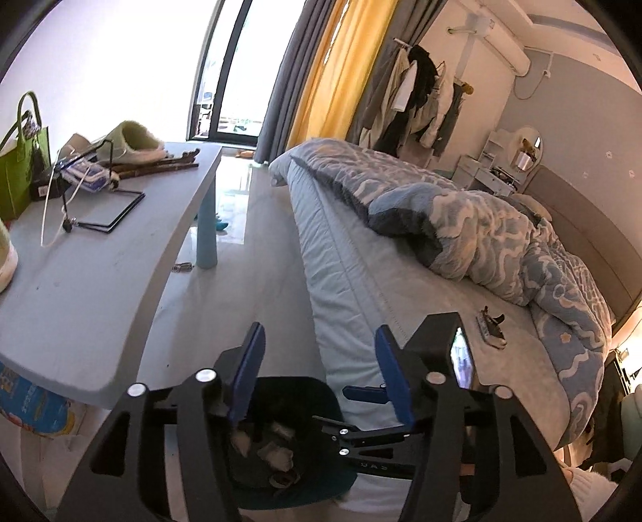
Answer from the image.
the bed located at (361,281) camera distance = 44.6 centimeters
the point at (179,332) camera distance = 64.9 centimeters
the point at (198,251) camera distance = 84.3 centimeters
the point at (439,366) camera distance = 11.9 centimeters
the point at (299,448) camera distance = 48.0 centimeters
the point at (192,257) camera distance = 89.6 centimeters
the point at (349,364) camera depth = 40.1 centimeters
